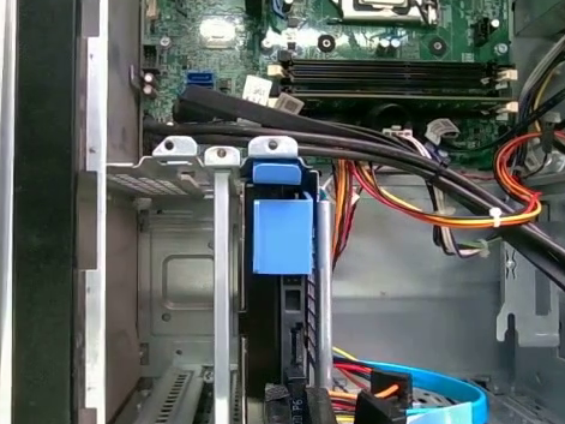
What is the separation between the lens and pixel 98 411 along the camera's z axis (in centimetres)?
14.8

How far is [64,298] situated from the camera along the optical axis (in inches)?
5.63

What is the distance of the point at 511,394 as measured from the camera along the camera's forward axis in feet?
1.033

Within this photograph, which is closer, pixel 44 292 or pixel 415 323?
pixel 44 292

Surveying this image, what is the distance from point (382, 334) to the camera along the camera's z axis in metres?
0.323

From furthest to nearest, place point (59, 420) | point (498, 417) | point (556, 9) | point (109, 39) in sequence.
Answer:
point (556, 9), point (498, 417), point (109, 39), point (59, 420)

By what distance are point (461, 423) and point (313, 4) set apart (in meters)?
0.267

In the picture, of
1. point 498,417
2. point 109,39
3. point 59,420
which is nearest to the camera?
point 59,420

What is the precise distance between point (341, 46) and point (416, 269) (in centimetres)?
15.9

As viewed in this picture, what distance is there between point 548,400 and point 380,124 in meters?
0.194

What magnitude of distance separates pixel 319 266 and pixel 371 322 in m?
0.165

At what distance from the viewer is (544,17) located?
30.8cm

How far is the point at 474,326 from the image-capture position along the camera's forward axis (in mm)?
329

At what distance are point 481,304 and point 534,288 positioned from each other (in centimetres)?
6.1

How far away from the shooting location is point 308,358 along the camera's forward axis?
0.174 m

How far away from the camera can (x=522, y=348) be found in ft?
1.013

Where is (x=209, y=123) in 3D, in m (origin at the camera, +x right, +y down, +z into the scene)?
(-0.039, -0.047, 0.251)

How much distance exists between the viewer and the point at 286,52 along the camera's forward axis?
0.296m

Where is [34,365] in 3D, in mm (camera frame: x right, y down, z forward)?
(-76, 47, 141)

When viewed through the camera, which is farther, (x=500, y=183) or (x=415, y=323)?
(x=415, y=323)

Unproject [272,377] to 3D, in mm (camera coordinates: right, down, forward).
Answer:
(-3, 59, 167)

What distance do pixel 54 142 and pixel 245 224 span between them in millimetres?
67

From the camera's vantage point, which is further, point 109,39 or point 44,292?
point 109,39
